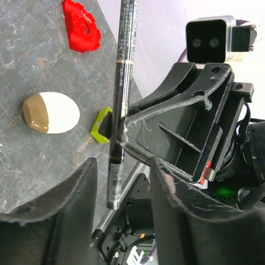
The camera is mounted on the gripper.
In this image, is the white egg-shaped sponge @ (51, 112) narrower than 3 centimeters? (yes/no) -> no
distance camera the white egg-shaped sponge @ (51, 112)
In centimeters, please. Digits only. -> 33.2
